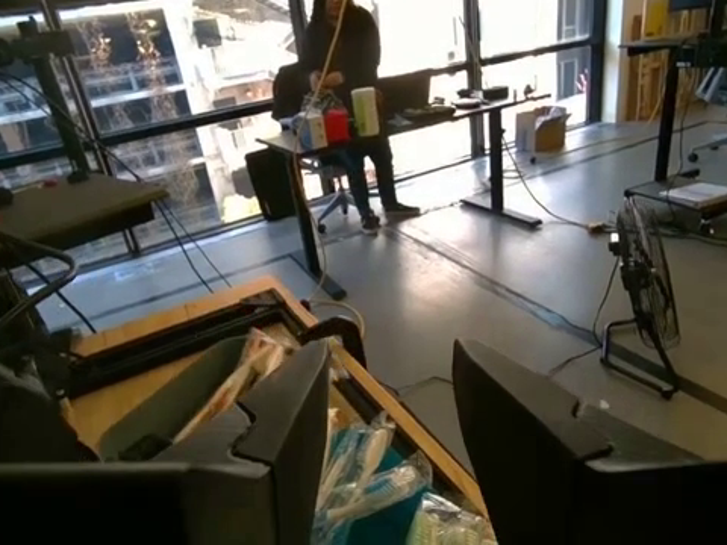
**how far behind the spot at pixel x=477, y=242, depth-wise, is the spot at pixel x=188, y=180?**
0.54 meters.

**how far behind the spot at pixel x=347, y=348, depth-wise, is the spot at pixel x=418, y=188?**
3.37 meters.

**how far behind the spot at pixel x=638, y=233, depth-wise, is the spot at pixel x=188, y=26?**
1.59 meters.

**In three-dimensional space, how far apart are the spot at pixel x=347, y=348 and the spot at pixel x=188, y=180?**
3.24 meters.

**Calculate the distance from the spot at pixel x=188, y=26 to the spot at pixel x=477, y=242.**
2.43 meters.

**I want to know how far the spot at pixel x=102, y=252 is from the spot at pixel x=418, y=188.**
2.48 meters.

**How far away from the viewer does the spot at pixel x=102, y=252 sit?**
3.48 meters.

